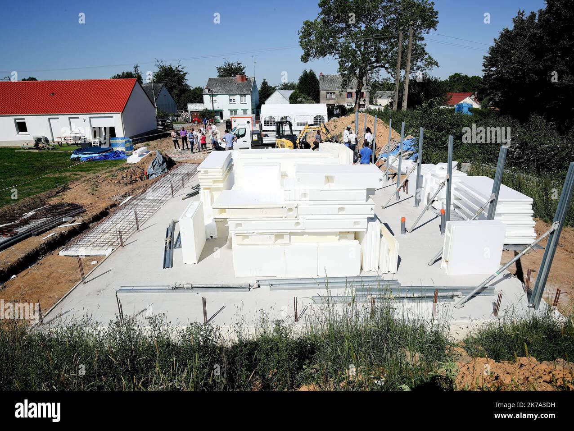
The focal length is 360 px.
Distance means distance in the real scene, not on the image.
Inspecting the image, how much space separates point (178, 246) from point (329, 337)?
5280mm

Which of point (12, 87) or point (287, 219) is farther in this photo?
point (12, 87)

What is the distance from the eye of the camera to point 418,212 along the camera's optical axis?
1138cm

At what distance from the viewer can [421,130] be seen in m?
10.7

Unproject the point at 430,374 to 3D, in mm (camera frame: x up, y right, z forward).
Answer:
(-1869, 1684, 4256)

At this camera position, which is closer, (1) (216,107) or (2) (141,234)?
(2) (141,234)

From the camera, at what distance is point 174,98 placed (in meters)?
63.0

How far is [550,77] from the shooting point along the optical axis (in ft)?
68.8

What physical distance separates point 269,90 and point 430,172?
186 feet

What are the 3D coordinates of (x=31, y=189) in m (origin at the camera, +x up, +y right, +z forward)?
(1.07, -10.60, 14.87)

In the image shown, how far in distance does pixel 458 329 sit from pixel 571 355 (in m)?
1.48

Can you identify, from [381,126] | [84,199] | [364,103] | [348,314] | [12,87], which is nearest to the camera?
[348,314]

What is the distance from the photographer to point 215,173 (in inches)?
359

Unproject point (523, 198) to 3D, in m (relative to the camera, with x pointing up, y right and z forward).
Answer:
(0.41, 5.64, 8.63)

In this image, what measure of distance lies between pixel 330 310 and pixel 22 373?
4229mm

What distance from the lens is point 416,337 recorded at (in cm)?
503

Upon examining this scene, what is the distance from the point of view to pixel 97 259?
8.77 meters

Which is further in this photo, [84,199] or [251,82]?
[251,82]

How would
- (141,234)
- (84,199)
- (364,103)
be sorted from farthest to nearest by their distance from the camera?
(364,103) → (84,199) → (141,234)

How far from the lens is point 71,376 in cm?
417

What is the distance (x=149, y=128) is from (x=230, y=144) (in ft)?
54.5

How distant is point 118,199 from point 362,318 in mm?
11550

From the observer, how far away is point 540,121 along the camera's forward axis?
1586 cm
